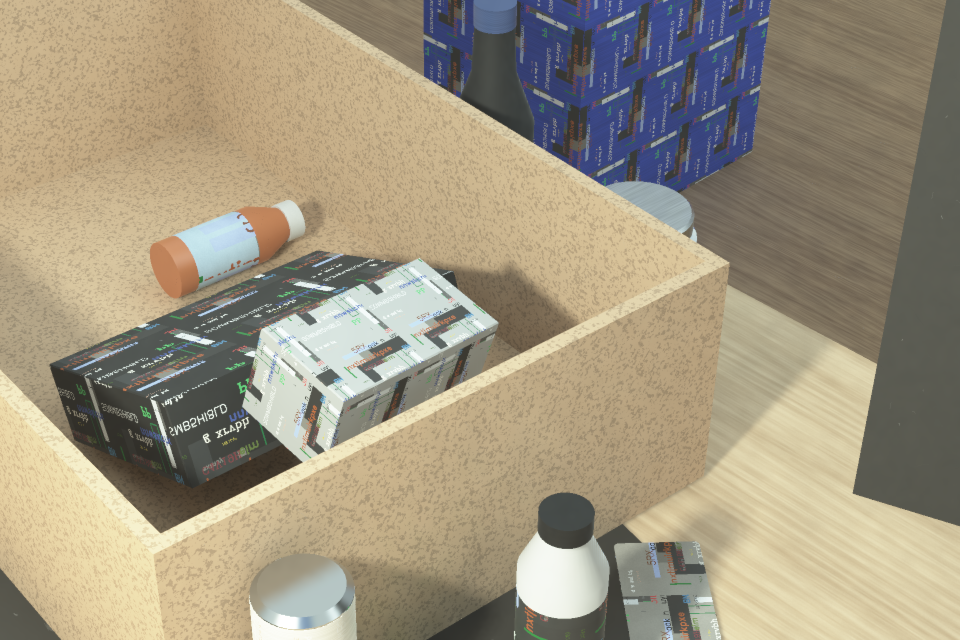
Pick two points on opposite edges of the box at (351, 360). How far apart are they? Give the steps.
Physical span ≈ 14.8 cm
Edge pixels: (248, 412), (471, 301)
Span in the image = √((471 - 248)² + (412 - 301)²) = 249 px
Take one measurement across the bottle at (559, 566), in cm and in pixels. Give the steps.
Physical span ≈ 4.9 cm
Edge pixels: (517, 565), (608, 568)
Span in the image = √((608 - 517)² + (568 - 565)²) = 91 px
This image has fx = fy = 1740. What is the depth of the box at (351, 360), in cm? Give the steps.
Depth = focal length · physical span / span in the image = 1740 · 14.8 / 249 = 103.4 cm
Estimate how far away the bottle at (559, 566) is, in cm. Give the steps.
Depth = focal length · physical span / span in the image = 1740 · 4.9 / 91 = 93.7 cm
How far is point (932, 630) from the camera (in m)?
1.040
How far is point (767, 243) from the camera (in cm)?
253.9
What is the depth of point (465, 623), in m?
1.035
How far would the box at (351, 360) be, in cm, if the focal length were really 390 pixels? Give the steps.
Depth = focal length · physical span / span in the image = 390 · 14.8 / 249 = 23.2 cm
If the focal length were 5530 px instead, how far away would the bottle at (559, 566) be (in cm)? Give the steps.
Depth = focal length · physical span / span in the image = 5530 · 4.9 / 91 = 297.8 cm
